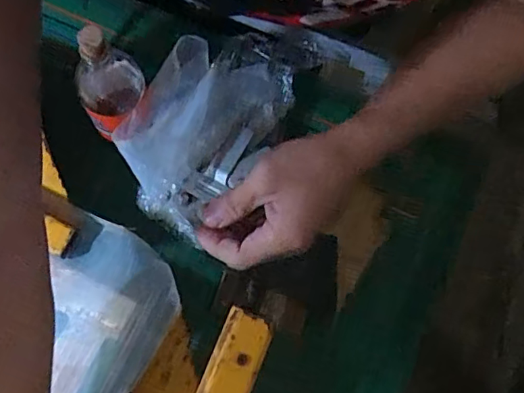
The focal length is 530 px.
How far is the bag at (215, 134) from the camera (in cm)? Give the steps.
Opposite edges: (305, 39), (176, 232)
Physical size ≈ 25.0 cm
Size in the image = √((305 - 176)² + (232 - 39)²) = 232 px
Distance = focal length · physical size / size in the image = 530 · 25.0 / 232 = 57.1 cm
